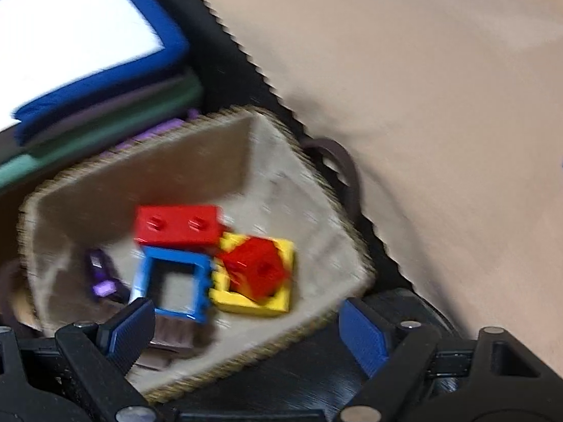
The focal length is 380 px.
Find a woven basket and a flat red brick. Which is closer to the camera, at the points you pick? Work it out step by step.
Woven basket: at (323, 190), depth ≈ 28.4 cm
Flat red brick: at (178, 225), depth ≈ 31.6 cm
Compare the depths: 28.4 < 31.6
Closer to the camera: woven basket
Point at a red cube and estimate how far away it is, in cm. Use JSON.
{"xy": [254, 266], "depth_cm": 28.5}
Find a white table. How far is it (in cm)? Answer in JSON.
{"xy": [53, 21], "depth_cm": 43.0}
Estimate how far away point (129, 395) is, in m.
0.066
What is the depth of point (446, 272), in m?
0.227
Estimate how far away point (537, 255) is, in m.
0.204
